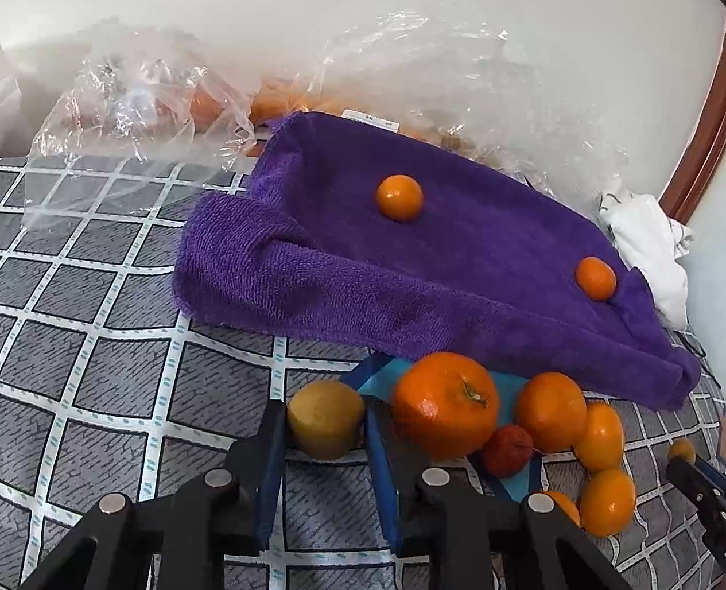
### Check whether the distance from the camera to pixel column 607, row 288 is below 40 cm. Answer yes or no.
Yes

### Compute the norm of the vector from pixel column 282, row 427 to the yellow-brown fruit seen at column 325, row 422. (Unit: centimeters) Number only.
1.4

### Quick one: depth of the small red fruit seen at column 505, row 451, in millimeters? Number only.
125

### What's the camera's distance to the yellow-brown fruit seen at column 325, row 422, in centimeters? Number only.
10.5

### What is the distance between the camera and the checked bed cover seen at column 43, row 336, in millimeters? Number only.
104

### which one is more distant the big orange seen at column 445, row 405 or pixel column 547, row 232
pixel column 547, row 232

